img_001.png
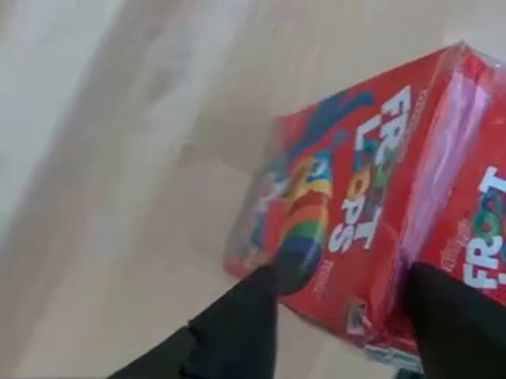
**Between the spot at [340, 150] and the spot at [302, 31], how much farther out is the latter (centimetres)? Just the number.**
7

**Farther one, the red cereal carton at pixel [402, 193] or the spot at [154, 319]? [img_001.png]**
spot at [154, 319]

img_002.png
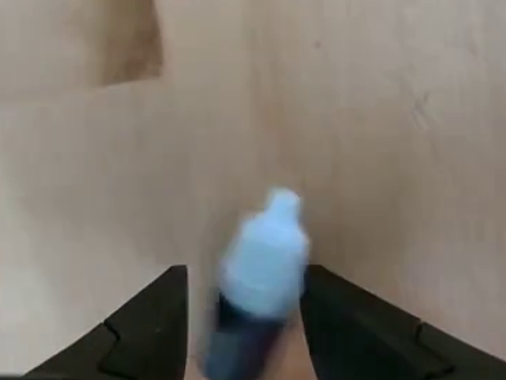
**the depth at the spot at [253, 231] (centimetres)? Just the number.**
11

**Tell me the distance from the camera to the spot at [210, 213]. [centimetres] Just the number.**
11

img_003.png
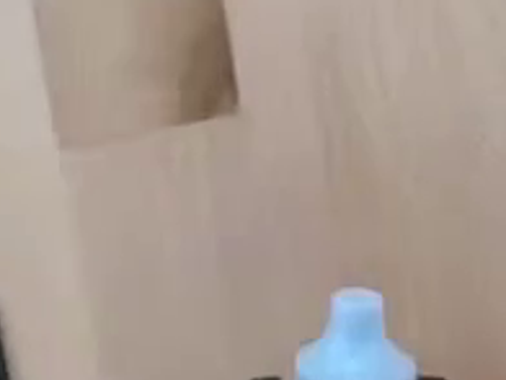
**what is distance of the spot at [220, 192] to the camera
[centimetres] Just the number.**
19

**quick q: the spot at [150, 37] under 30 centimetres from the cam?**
yes

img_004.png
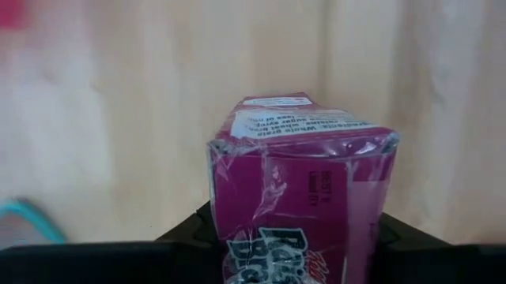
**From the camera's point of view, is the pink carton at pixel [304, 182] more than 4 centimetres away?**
yes

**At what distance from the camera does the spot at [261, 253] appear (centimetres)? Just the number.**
6

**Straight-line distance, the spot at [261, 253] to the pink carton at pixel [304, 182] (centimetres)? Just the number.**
2

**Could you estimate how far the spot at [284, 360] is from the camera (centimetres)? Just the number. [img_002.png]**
12

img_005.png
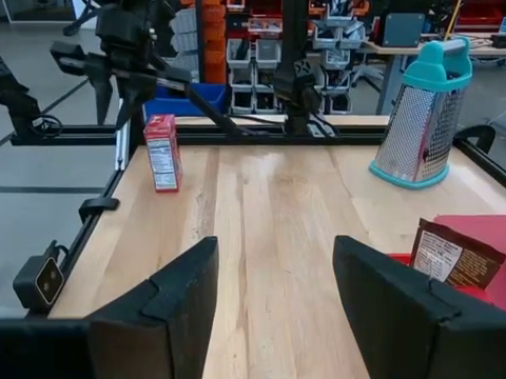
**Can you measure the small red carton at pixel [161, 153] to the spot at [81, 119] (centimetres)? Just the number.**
284

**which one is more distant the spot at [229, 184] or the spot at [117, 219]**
spot at [229, 184]

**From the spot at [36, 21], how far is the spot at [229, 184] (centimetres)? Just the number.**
699

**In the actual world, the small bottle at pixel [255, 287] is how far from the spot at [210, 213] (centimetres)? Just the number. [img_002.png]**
2

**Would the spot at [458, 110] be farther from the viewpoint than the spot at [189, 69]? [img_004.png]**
no

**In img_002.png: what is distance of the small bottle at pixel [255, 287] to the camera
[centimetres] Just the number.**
11

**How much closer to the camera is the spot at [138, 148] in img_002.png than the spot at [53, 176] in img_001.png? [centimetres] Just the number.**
8

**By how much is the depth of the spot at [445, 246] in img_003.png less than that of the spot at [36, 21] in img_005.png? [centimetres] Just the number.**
558

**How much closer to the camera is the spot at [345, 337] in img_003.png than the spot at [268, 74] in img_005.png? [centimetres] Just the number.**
231

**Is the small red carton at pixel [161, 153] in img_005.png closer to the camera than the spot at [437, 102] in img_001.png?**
no

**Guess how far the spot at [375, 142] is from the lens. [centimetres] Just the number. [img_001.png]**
12

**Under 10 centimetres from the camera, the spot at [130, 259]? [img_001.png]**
no

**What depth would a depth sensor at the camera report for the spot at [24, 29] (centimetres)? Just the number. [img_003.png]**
20

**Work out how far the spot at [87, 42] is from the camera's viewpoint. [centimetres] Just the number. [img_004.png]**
22

